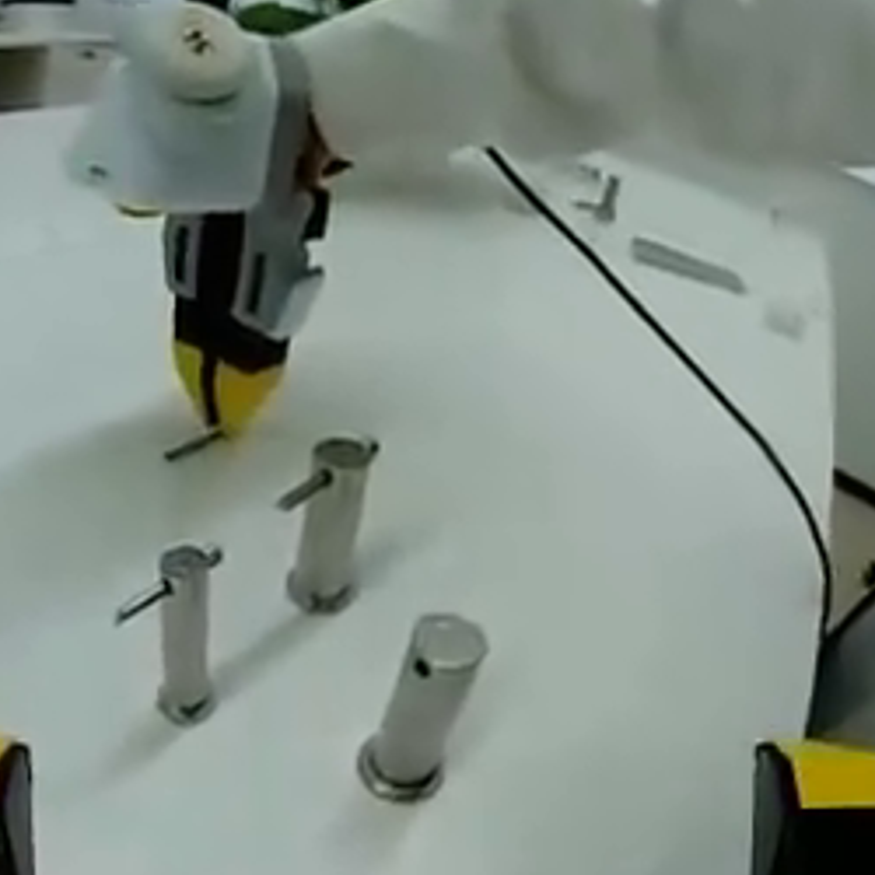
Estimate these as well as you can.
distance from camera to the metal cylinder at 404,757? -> ~20.1cm
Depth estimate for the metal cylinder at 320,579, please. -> ~26.5cm
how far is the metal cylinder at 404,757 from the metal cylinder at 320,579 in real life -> ~8.2cm
